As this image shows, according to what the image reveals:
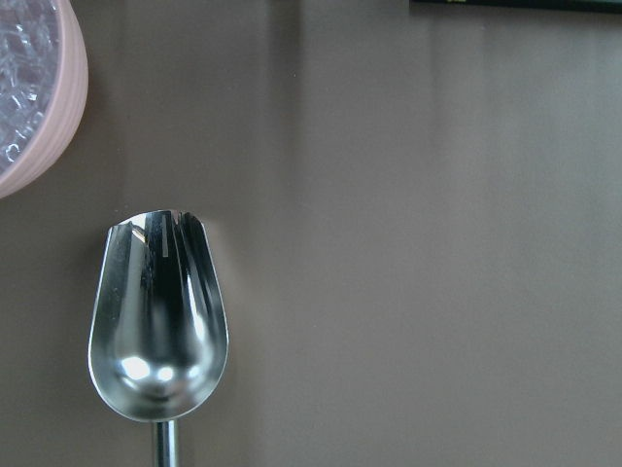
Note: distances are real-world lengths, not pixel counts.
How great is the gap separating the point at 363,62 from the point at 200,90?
12.8cm

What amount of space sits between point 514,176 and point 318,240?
0.529 feet

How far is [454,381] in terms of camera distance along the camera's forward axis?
0.352 meters

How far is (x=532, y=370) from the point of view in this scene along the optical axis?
13.89 inches

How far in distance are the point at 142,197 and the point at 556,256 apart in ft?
1.069

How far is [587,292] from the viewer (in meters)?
0.352

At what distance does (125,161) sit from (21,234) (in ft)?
0.323

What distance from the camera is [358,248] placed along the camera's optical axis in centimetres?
35.0

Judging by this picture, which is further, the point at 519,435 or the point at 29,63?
the point at 519,435

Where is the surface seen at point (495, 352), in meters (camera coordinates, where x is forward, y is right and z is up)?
(0.352, 0.144, -0.095)

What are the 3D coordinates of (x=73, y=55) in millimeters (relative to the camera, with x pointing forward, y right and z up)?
(267, -142, 105)

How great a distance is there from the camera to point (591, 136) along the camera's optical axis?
13.80 inches

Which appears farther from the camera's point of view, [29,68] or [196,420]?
[196,420]

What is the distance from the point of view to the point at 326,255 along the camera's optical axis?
350 millimetres

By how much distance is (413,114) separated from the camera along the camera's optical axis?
1.145 feet

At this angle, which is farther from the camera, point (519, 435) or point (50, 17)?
point (519, 435)

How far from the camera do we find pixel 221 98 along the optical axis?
0.347 metres

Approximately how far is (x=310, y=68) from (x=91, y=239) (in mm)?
215

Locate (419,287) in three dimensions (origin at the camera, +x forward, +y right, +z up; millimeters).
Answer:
(351, 84, -43)

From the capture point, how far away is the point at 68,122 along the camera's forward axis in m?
0.284

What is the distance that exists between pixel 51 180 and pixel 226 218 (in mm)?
138
